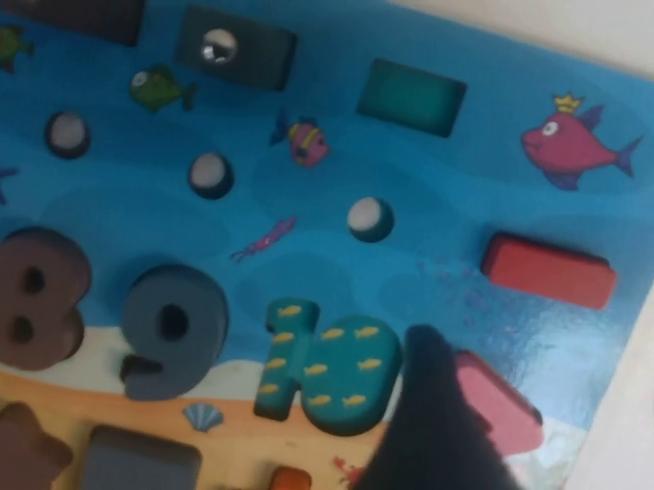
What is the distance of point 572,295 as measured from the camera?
171 mm

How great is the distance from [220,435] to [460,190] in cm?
10.5

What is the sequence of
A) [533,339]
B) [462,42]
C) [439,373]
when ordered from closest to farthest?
[439,373] < [462,42] < [533,339]

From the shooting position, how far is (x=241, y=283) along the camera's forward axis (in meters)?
0.18

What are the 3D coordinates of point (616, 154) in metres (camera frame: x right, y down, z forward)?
(0.079, -0.026, 0.165)

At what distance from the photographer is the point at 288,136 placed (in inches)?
6.61

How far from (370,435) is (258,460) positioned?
0.04m

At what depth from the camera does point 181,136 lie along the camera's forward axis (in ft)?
0.56

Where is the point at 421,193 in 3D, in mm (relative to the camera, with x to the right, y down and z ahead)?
(28, -16, 170)

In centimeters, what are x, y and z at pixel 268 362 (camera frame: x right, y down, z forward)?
(-1.5, 3.4, 18.7)

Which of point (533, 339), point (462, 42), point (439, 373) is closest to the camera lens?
point (439, 373)

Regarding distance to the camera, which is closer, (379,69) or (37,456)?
(379,69)

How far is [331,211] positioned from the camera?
0.17 meters

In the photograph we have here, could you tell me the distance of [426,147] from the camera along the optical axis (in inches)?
6.58

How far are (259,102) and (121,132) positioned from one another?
3.9 centimetres

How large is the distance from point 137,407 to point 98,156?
0.08 metres

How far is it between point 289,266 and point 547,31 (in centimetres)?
9.3

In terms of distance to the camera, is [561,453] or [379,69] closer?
[379,69]

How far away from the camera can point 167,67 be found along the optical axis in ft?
0.54

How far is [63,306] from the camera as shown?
178mm

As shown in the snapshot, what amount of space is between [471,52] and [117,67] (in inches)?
3.68

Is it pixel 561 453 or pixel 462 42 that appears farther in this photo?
pixel 561 453

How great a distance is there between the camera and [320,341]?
18.4 centimetres
